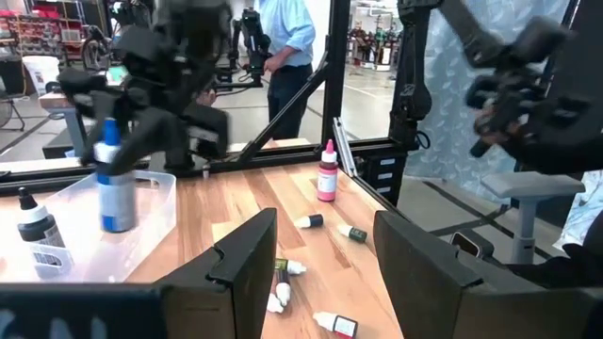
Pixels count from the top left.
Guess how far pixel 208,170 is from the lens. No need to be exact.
I'd estimate 28 inches.

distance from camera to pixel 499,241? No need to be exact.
I'd say 78 inches.

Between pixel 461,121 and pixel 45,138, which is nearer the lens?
The nearer one is pixel 461,121.

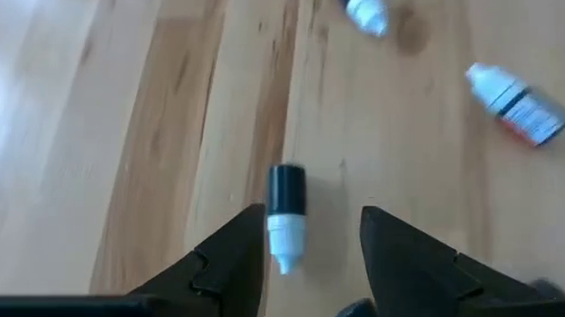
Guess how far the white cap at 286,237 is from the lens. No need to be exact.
I'd estimate 6 inches.

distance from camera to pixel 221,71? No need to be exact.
I'd say 8 inches.

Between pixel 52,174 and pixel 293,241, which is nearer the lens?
The nearer one is pixel 293,241.

